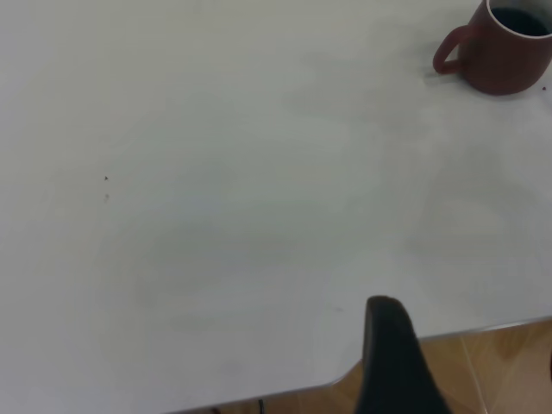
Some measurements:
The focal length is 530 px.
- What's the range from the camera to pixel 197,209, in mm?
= 514
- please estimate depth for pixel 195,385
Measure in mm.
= 445
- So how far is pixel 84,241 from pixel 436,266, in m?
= 0.328
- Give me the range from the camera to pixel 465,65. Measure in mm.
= 556
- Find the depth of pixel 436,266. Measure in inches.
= 19.2
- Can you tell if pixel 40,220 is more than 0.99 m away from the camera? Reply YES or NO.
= NO
